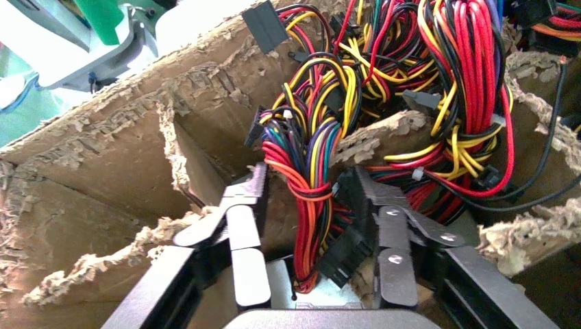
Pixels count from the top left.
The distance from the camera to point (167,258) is 8 cm.
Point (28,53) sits 147 cm from the camera.
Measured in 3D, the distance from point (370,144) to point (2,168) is 24 cm.
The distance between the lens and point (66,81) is 165 cm.
